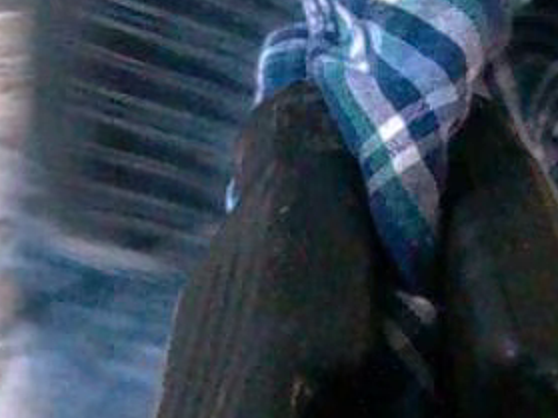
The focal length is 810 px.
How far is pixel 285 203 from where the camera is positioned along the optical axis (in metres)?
0.064

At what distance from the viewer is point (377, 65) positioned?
0.068 metres

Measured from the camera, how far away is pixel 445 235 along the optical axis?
66 mm

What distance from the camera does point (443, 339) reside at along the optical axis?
0.065m

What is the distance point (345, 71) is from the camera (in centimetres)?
7.0

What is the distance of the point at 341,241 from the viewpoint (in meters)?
0.061

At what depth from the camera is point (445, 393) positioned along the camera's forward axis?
65 mm

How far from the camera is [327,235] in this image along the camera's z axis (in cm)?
6.1

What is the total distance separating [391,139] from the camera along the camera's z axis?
6.6cm
